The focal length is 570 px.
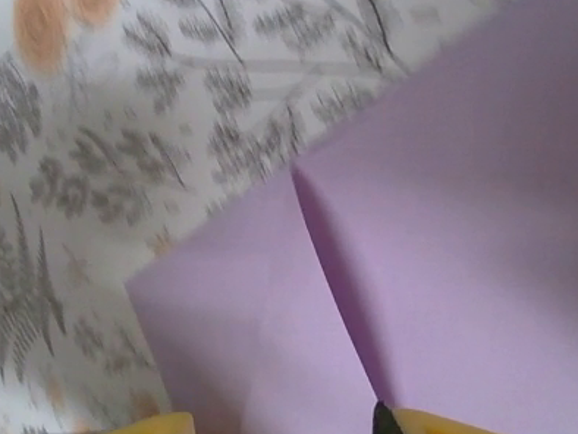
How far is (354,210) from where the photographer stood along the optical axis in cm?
14.7

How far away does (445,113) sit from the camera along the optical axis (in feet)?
0.418

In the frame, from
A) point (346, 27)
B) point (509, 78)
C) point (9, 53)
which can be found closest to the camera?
point (509, 78)

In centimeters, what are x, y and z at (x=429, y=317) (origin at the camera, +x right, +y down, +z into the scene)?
(3.4, 2.4, 13.8)

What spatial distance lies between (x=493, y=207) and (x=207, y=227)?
92mm

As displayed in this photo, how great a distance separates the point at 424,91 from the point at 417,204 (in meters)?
0.026

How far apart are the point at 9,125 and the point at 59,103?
0.151ft

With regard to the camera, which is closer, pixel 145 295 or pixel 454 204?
pixel 454 204

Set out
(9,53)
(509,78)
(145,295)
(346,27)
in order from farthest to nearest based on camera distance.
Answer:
(9,53)
(145,295)
(346,27)
(509,78)

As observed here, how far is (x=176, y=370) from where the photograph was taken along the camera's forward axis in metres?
0.206

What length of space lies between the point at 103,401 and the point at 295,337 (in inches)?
4.70

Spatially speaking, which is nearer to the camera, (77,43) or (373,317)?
(373,317)

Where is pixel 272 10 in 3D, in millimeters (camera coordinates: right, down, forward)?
(-5, -55, 153)

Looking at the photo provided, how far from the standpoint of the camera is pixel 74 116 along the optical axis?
8.76 inches

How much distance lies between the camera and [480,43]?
12.0cm

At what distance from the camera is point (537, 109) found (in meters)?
0.115

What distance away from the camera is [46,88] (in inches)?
9.18

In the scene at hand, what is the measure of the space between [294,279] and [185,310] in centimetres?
5.2

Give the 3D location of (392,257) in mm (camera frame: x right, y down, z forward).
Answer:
(25, 10, 142)

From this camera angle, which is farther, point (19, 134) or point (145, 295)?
point (19, 134)

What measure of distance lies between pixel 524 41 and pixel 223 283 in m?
0.111

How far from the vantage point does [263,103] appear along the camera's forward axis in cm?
16.0

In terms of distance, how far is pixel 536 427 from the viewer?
125 millimetres
